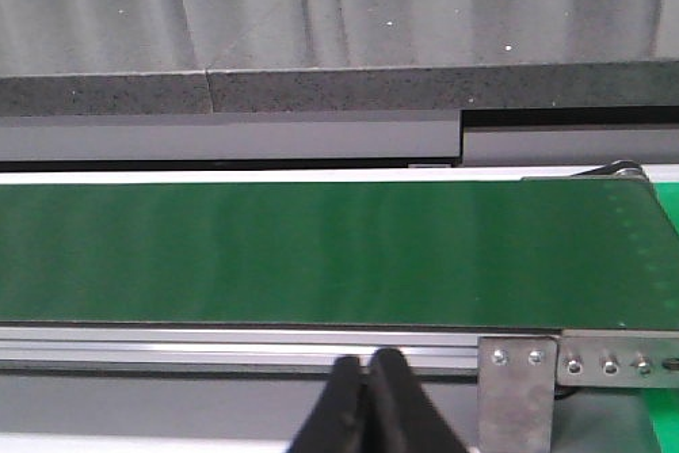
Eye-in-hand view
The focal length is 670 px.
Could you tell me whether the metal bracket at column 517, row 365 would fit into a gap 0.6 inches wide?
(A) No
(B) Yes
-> (A)
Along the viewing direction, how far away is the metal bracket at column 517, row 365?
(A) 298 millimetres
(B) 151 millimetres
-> (A)
